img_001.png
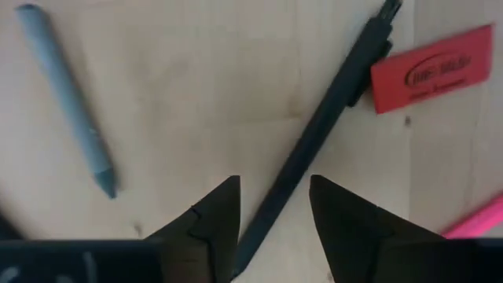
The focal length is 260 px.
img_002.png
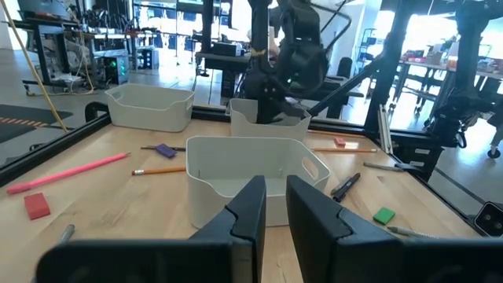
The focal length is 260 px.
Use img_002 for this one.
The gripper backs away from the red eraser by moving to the right.
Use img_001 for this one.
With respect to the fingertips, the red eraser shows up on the right side of the frame.
